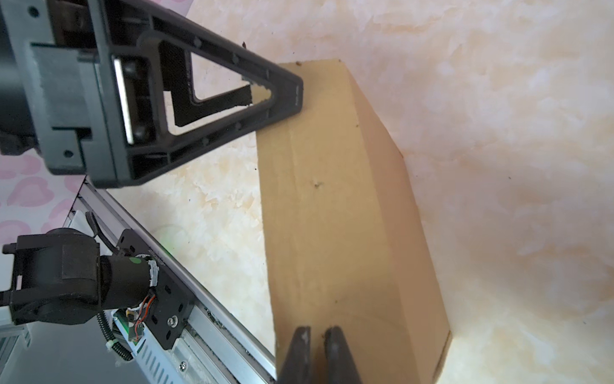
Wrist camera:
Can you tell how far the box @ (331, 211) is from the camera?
122 mm.

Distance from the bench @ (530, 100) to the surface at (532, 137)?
30 mm.

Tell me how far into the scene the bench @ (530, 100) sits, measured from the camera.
231 mm.

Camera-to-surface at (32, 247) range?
305 mm.

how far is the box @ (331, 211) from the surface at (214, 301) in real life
295 mm.

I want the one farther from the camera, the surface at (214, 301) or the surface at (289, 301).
The surface at (214, 301).

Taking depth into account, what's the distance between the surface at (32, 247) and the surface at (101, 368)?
231 mm.

